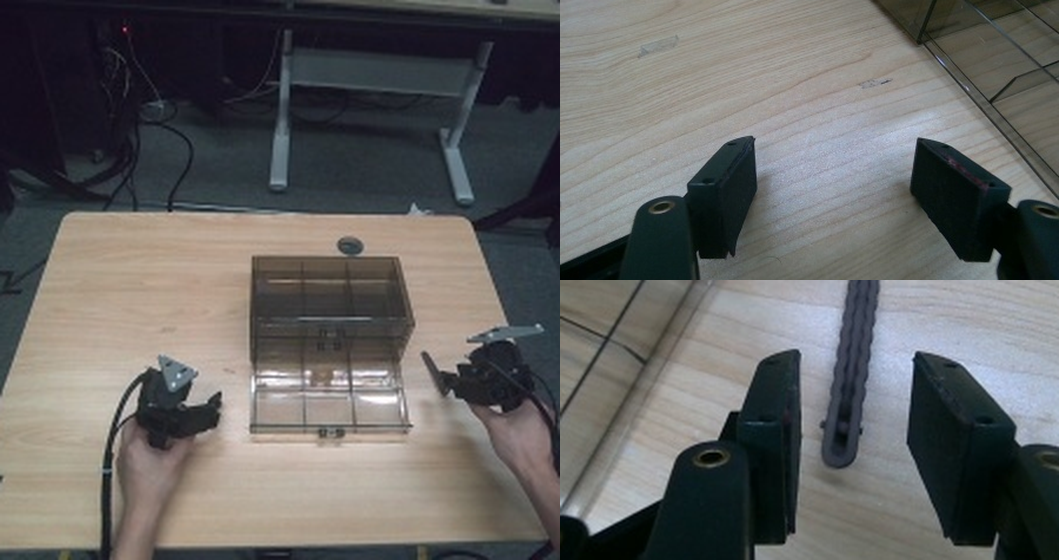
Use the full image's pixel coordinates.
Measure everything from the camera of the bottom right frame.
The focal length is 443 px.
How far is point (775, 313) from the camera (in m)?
0.16
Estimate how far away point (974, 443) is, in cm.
7.1
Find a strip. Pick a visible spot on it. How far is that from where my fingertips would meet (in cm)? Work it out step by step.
Where the fingertips would meet: at (855, 399), depth ≈ 11.2 cm
Strip: at (852, 352), depth ≈ 14.9 cm
Forward = object depth - fingertip depth = 14.9 - 11.2 = 3.7 cm
Right of the fingertips ≈ 0.2 cm
Down from the fingertips ≈ -1.4 cm
Total distance = √(forward² + right² + down²) = √(3.7² + 0.2² + (-1.4)²) = 4.0 cm
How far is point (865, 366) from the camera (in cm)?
14.5
